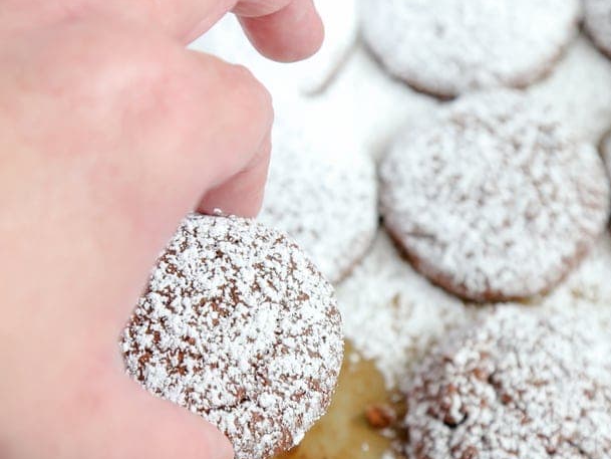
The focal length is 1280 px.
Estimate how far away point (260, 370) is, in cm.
25.9
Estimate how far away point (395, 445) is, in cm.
34.5
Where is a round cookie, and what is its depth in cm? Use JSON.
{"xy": [239, 333], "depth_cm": 25.7}
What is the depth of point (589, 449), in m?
0.323
